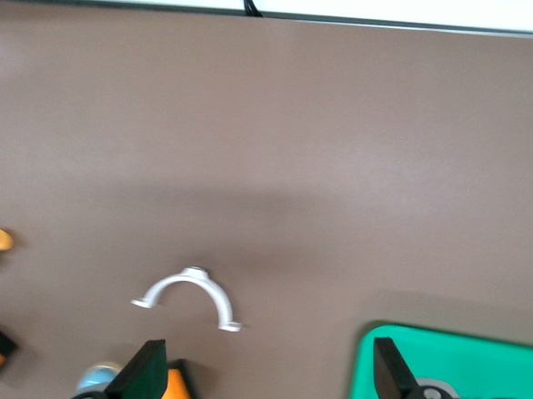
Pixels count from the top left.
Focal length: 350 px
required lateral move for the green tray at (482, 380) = right
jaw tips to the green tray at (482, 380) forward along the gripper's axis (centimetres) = 29.1
